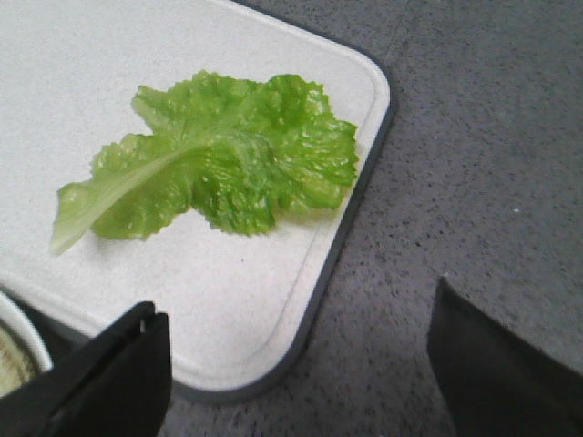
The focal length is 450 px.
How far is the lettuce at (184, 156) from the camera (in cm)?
23.4
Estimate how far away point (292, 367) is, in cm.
21.3
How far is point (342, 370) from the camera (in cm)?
21.6
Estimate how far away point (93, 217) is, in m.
0.20
